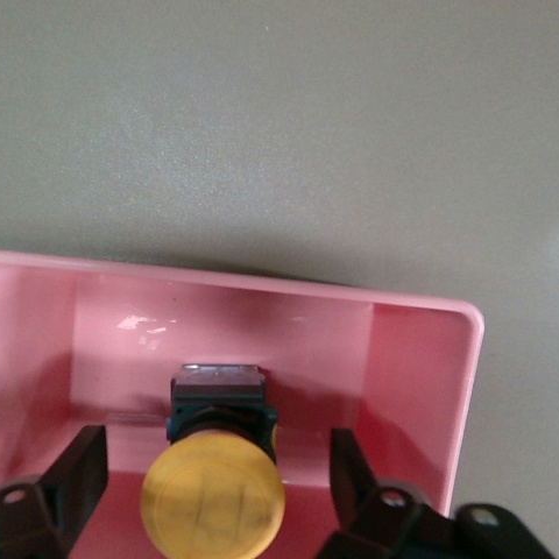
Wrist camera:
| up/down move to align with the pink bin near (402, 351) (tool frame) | Up 32 mm |
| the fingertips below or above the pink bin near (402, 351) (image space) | Below |
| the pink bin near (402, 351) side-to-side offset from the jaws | Right 68 mm |
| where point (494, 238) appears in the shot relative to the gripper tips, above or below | Above |
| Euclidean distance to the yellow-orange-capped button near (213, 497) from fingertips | 45 mm |
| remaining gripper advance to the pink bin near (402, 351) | 10 mm |
